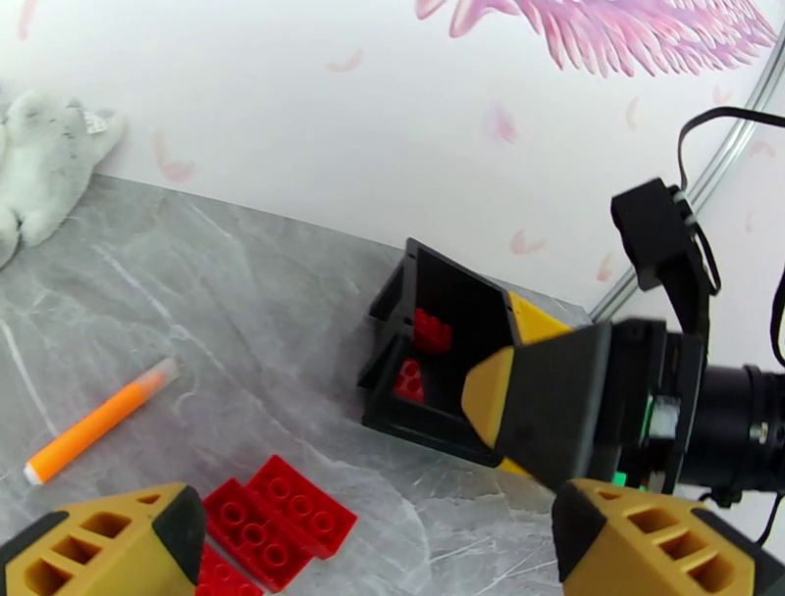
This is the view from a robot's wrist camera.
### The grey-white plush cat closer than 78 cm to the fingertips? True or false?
true

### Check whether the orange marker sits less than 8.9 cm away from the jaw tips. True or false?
false

